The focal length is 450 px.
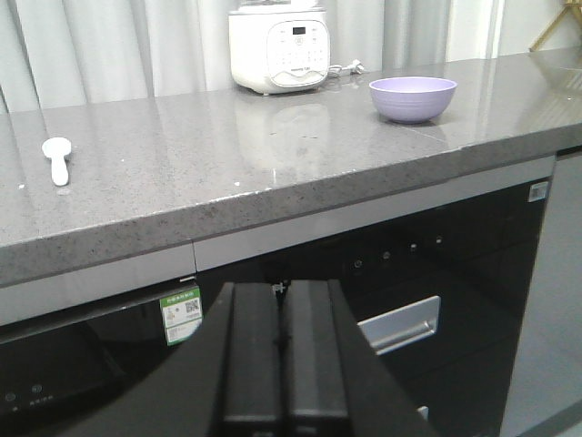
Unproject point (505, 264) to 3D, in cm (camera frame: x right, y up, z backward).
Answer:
(38.1, -11.0, -76.8)

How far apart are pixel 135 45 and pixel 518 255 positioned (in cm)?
87.6

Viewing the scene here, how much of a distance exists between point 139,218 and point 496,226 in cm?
55.8

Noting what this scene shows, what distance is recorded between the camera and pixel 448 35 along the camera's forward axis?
132.6 cm

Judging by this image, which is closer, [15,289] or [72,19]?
[15,289]

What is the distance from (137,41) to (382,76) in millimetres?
602

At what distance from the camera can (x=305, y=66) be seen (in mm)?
963

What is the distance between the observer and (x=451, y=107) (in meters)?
0.819

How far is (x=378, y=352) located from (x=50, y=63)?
85.3 cm

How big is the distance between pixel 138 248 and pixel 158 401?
42.7 cm

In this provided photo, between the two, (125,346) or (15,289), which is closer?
(15,289)

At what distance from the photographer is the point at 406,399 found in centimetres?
7.5

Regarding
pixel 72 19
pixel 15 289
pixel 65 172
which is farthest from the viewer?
pixel 72 19

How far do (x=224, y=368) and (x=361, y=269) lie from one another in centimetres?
57.3

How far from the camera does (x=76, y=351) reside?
484mm

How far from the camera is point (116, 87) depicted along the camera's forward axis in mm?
1016

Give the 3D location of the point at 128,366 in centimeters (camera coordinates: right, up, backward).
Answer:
(-17.3, -19.0, -51.9)

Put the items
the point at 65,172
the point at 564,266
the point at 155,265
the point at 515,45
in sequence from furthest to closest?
the point at 515,45
the point at 564,266
the point at 65,172
the point at 155,265

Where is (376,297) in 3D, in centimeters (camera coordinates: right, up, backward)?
(14.3, -14.4, -66.8)

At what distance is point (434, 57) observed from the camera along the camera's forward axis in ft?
4.381

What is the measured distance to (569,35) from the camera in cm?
152.4

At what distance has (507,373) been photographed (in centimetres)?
89.8

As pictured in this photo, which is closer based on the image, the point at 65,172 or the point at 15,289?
the point at 15,289
